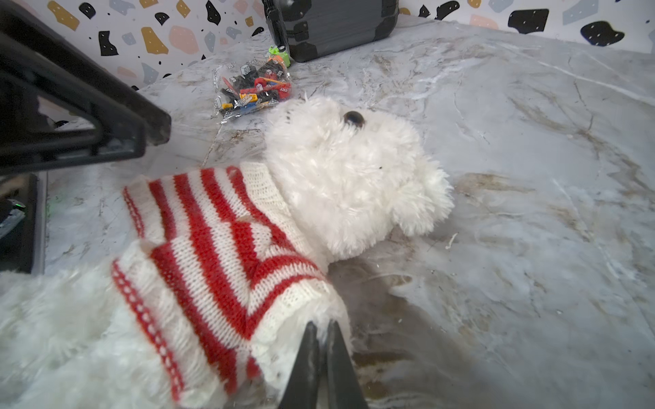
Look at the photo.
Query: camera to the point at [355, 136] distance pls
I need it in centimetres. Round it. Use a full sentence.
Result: Relative to the camera, the point at [355, 136] sits at a depth of 15 centimetres.
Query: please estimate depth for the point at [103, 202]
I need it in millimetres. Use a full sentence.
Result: The depth of the point at [103, 202] is 288 millimetres.
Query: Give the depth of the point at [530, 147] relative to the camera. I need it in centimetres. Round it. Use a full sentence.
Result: The z-distance from the camera to the point at [530, 147] is 24 centimetres.
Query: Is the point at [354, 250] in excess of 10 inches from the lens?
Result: Nope.
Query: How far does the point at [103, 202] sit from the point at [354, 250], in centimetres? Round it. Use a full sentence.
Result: Measured in 3D, the distance from the point at [354, 250] to the point at [103, 202] is 33 centimetres.
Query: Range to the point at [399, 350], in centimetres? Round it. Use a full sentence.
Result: The estimated depth of the point at [399, 350] from the camera is 15 centimetres.
